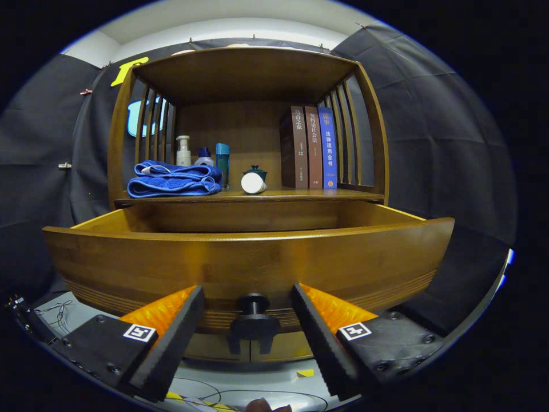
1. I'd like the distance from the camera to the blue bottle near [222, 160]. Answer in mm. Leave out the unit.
485
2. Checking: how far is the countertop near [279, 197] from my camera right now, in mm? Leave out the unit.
305
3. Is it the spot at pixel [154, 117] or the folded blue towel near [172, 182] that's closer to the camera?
folded blue towel near [172, 182]
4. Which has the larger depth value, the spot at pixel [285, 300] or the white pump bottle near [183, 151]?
white pump bottle near [183, 151]
